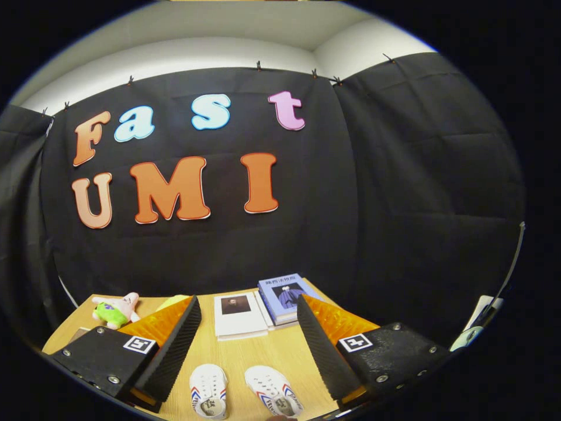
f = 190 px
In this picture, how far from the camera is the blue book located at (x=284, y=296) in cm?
53.3 cm.

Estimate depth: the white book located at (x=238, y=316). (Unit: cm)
50.8 cm.

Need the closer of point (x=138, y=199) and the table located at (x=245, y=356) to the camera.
The table located at (x=245, y=356).

